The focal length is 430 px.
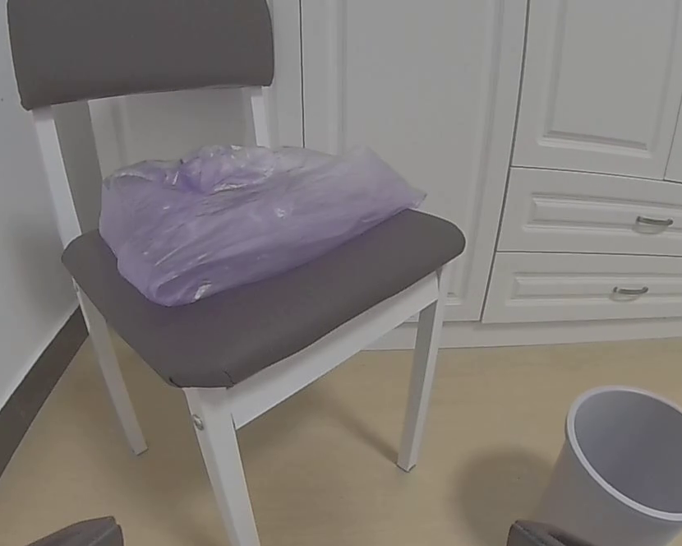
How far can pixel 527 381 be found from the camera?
912mm

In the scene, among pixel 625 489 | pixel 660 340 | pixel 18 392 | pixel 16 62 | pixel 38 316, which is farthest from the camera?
pixel 660 340

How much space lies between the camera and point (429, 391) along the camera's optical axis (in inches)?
24.36

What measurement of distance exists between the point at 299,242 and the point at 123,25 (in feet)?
1.28

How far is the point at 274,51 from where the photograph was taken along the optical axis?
0.69 metres

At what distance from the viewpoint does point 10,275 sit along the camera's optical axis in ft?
2.39

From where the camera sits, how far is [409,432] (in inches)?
25.81

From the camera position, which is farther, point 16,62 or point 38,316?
point 38,316

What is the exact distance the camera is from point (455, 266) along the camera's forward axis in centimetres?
90.5

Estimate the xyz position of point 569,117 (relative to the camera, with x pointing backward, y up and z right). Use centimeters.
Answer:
(-77.0, 30.9, 44.7)

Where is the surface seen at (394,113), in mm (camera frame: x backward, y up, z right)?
(-753, 289, 98)

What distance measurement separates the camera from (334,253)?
0.41 m

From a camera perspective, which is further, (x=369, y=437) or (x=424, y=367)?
(x=369, y=437)

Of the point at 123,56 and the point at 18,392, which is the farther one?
the point at 18,392

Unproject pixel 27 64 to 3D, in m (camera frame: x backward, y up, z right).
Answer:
(-0.395, 0.251, -0.355)

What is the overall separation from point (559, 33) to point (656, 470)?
0.75 meters

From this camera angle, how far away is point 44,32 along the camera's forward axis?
1.302 ft

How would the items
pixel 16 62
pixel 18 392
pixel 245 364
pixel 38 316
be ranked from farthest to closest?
1. pixel 38 316
2. pixel 18 392
3. pixel 16 62
4. pixel 245 364

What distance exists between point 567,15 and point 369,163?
548 mm

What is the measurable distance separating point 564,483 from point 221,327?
0.47 meters

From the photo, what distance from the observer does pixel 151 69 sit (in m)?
0.51

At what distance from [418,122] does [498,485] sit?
0.66 metres

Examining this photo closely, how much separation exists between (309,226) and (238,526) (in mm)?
305
